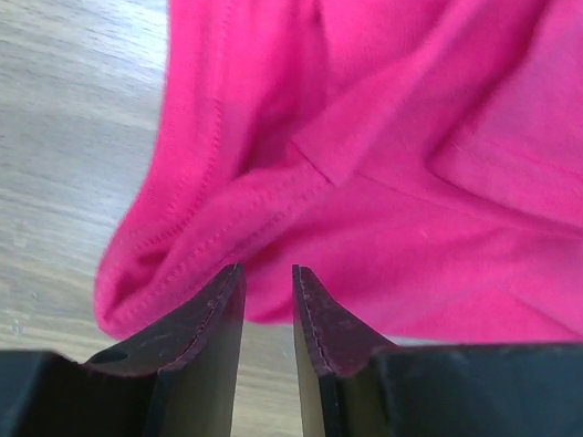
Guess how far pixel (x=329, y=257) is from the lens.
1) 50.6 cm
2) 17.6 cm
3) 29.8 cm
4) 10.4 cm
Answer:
2) 17.6 cm
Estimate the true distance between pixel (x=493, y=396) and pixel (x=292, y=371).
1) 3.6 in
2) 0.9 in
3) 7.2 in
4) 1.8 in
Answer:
3) 7.2 in
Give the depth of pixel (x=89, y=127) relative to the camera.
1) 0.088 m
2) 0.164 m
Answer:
2) 0.164 m
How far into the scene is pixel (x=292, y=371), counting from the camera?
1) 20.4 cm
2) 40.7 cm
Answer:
1) 20.4 cm
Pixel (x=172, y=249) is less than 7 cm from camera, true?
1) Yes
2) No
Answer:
2) No
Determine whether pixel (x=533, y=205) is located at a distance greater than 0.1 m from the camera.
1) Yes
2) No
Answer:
1) Yes
